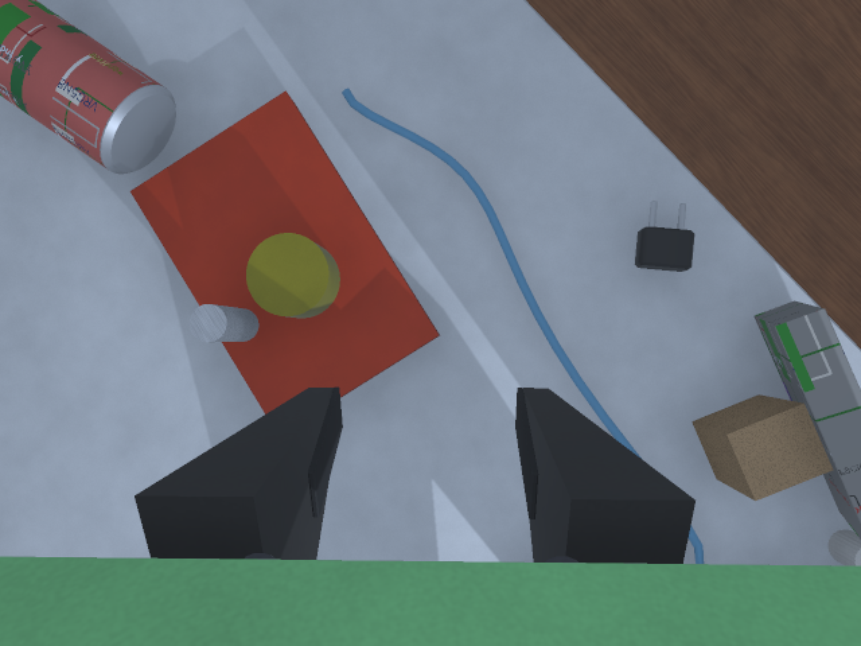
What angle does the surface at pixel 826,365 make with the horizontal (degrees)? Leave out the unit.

17

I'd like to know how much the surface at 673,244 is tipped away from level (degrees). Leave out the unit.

0

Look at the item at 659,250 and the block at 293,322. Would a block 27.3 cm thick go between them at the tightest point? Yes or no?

no

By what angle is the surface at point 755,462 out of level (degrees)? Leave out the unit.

0

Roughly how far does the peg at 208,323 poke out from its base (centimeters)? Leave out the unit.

5.9

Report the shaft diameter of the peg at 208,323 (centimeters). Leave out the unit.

2.2

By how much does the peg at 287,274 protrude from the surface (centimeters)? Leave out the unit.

3.7

